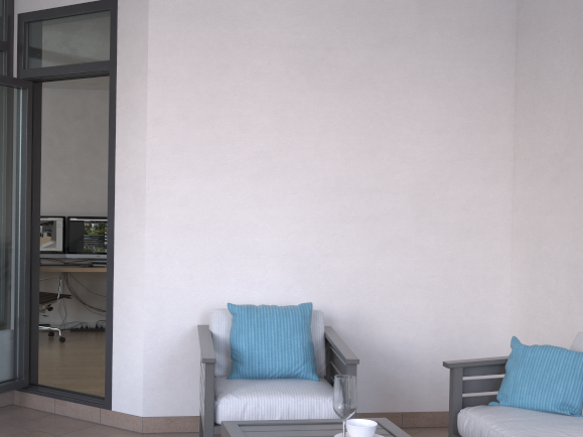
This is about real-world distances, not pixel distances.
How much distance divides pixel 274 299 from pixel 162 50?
1.62 metres

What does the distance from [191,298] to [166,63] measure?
139cm

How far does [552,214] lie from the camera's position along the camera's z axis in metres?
5.23

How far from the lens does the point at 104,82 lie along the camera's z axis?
9.18 metres

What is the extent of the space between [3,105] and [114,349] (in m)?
1.70

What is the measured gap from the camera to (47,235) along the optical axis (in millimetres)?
9626

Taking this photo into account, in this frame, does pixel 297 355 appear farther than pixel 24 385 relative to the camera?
No

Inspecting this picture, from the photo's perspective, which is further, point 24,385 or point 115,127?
point 24,385

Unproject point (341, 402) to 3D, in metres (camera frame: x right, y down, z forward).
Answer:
(0.18, 0.66, 3.24)

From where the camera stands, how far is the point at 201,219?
17.3ft

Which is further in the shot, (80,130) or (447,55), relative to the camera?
(80,130)

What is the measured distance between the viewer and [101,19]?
5.42 metres

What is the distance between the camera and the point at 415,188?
557 cm

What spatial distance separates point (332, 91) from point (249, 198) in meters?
0.83

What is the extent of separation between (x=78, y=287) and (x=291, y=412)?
5811 mm

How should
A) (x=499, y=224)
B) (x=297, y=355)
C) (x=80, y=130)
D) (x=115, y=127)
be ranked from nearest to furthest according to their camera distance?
1. (x=297, y=355)
2. (x=115, y=127)
3. (x=499, y=224)
4. (x=80, y=130)

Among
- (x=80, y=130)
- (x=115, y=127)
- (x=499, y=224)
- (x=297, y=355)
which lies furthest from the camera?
(x=80, y=130)

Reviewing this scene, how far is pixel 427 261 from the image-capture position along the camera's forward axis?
18.4 ft

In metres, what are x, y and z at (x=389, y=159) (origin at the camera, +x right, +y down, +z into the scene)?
(0.59, -0.36, 5.53)

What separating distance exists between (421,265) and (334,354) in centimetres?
88

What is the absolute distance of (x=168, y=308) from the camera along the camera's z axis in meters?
5.25

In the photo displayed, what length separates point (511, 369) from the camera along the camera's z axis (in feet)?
14.7

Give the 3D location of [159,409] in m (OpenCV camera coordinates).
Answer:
(-0.78, 1.13, 5.25)
